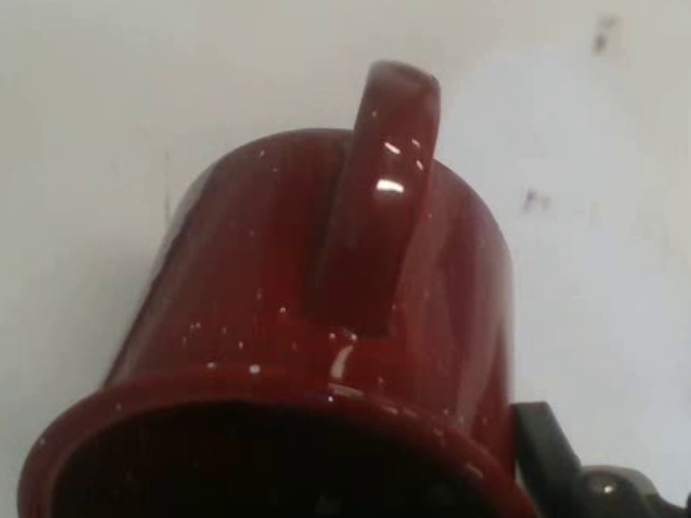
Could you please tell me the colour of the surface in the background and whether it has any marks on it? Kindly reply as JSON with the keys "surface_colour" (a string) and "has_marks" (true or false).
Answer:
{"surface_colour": "white", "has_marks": true}
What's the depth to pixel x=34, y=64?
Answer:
41.5 cm.
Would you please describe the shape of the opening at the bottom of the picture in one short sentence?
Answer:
The opening is round, with a curved rim.
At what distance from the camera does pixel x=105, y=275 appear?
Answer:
40.9 cm.
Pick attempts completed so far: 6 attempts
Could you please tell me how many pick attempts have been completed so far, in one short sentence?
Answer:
So far, 6 attempts have been completed.
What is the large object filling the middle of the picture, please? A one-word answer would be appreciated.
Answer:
Mug
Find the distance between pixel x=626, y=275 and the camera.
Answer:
38.3 cm.
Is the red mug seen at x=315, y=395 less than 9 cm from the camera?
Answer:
No.
